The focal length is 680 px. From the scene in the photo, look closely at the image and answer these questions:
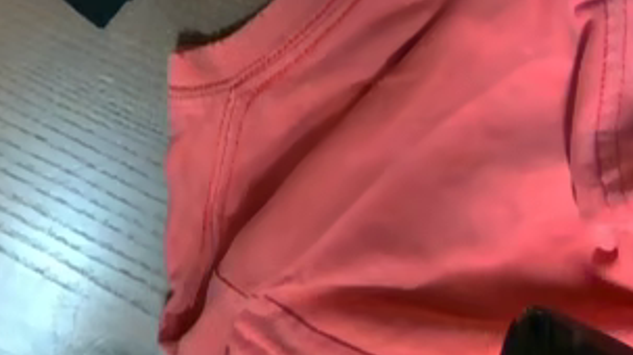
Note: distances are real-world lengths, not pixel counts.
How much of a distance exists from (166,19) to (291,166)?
71mm

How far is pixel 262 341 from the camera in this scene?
0.871ft

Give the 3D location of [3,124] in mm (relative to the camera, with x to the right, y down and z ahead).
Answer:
(-117, -19, 238)

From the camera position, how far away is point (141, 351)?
0.272 m

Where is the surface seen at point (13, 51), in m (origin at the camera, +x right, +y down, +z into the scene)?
(-0.111, -0.046, 0.232)

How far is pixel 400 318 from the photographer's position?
27.0 centimetres

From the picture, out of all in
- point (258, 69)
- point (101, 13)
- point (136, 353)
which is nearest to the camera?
point (101, 13)

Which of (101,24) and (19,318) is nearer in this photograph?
(101,24)

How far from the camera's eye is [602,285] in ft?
0.919

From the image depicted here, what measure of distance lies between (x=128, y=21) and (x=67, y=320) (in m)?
0.121

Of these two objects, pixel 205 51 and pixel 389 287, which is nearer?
pixel 205 51

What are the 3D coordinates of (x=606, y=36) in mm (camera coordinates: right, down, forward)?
(100, -50, 255)

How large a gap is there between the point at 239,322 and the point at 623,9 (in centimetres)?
17.7

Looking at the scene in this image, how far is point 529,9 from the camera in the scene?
0.260 metres

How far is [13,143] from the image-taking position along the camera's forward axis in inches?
9.49

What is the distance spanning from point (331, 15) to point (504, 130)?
76 millimetres

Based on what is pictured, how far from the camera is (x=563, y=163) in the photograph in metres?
0.265

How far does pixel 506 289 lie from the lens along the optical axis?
10.85 inches

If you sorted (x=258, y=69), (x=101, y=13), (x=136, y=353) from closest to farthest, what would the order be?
(x=101, y=13) → (x=258, y=69) → (x=136, y=353)

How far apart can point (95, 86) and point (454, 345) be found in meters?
0.165

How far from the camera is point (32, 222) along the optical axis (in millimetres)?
250

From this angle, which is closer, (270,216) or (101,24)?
(101,24)

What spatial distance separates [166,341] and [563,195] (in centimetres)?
15.9
